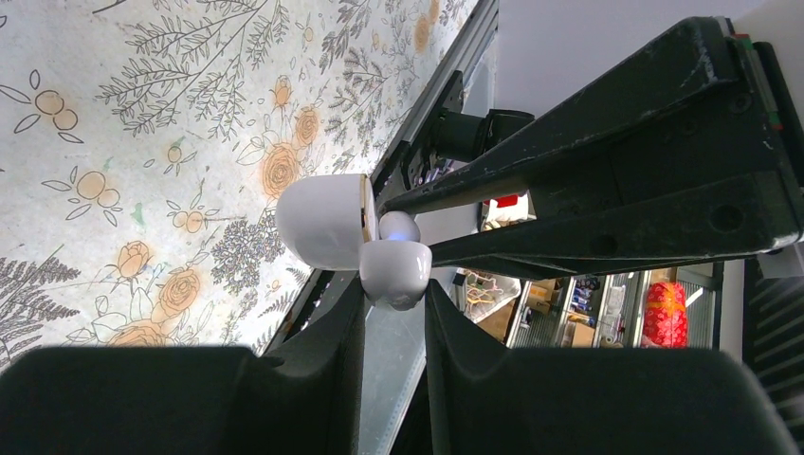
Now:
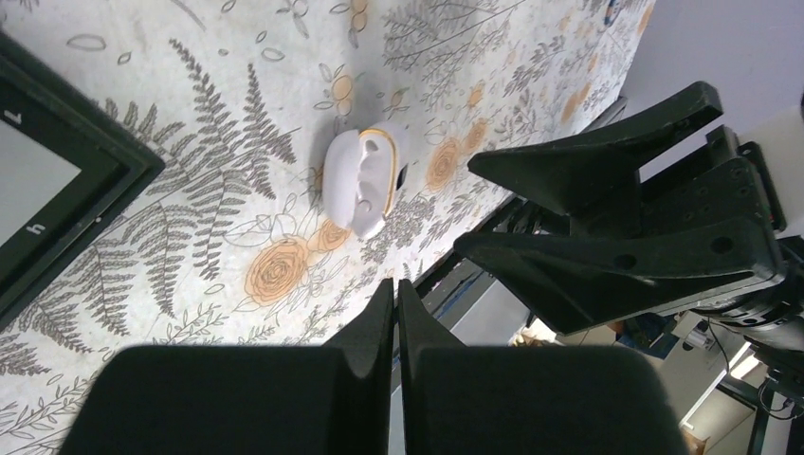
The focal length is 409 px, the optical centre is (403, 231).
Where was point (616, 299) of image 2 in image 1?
moved
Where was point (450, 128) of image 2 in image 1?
[267, 138]
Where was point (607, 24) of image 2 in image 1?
out of view
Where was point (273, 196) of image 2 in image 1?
[75, 312]
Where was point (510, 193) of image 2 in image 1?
[388, 145]
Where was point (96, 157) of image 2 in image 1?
out of view
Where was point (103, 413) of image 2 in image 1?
on the gripper
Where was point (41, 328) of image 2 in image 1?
out of view
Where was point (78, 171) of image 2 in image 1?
out of view
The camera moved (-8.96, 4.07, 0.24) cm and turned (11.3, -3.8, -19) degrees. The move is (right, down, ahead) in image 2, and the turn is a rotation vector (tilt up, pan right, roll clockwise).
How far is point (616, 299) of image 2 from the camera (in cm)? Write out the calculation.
In image 1: it moved, so can't triangulate
Estimated depth ~ 19.1 cm
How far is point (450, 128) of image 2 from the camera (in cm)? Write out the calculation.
In image 1: (267, 138)
Lens distortion: small
With the camera's turn undone = (267, 138) rotated by (-11.3, 3.8, 19) degrees = (323, 187)
Parallax in x = 323 - 450 = -127 px
Pixels from centre = 323 - 403 = -80 px
Depth = (focal length * move right - pixels from centre * move ahead) / parallax = (409 * (-8.96) - (-80) * 0.24) / (-127) = (-3664.64 - (-19.2)) / (-127) = -3645.44 / (-127) = 28.7 cm
